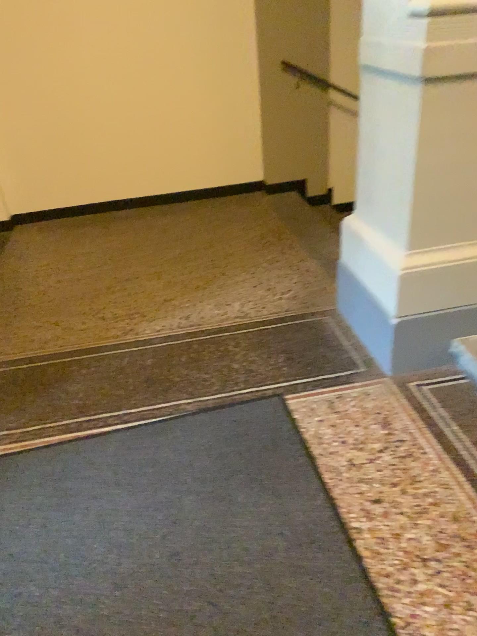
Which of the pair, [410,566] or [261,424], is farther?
[261,424]

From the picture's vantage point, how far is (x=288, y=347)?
2535 mm

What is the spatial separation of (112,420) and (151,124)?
9.35 feet

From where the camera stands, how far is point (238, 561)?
5.17ft

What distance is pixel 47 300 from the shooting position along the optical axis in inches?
126

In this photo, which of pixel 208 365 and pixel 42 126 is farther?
pixel 42 126

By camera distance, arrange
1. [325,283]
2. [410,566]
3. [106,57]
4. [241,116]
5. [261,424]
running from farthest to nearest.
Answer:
[241,116]
[106,57]
[325,283]
[261,424]
[410,566]

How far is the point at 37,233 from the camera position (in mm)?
4207

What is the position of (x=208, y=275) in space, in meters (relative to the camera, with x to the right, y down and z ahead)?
(-0.18, -0.22, 3.30)

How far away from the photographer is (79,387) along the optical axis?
2414 mm

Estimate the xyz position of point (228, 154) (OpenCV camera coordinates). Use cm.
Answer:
(-8, -134, 451)

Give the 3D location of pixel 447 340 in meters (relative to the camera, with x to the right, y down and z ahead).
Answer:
(0.89, 0.12, 2.26)

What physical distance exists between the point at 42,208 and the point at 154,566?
3557 mm

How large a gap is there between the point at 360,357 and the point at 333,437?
530 mm

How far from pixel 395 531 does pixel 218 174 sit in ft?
11.7

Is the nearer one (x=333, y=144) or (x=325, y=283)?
(x=325, y=283)

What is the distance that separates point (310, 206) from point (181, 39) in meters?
1.60

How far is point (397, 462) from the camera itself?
73.1 inches

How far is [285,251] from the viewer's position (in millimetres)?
3521

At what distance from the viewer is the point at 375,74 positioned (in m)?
2.16

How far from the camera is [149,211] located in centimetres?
443

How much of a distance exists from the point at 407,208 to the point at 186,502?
1.33m

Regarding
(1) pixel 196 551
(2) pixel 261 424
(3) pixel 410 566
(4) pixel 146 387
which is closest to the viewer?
(3) pixel 410 566
